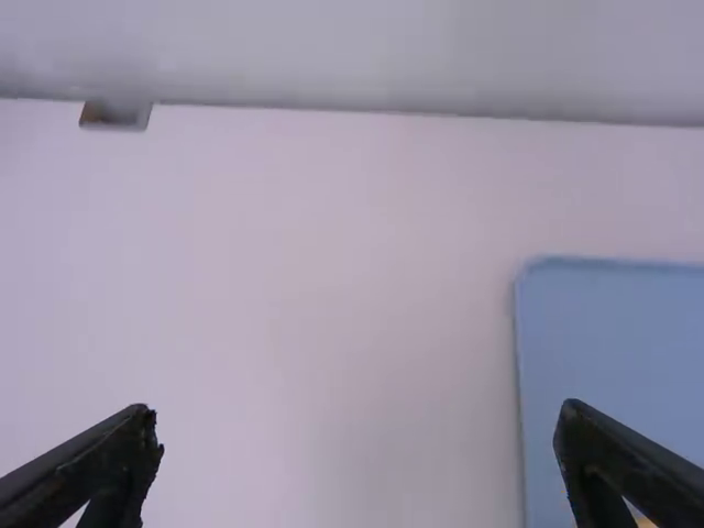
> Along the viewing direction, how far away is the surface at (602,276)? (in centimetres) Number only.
34.2
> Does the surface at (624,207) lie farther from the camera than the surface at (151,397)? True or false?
true
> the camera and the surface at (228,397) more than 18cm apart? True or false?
true
